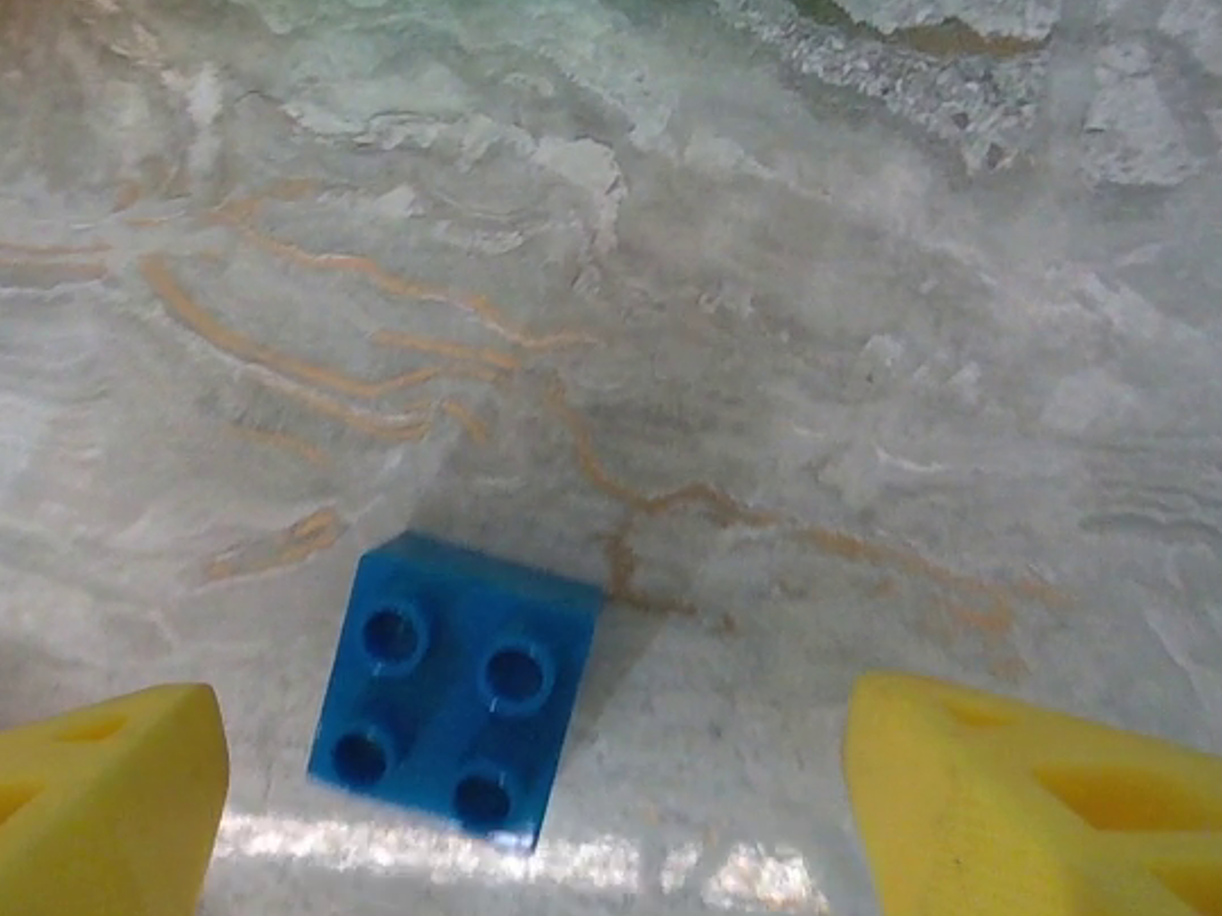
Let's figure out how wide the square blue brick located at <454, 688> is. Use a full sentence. Width-wise, the square blue brick located at <454, 688> comes in at 0.031m.
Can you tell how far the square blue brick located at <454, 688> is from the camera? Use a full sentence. The picture puts the square blue brick located at <454, 688> at a depth of 0.113m.
